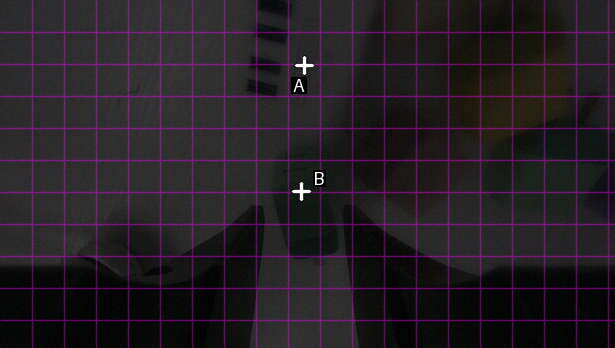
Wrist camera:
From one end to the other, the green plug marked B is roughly 5.5 cm.
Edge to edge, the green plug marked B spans 2.5 cm.
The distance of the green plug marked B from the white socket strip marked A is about 5.3 cm.
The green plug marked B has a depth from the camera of 13.8 cm.
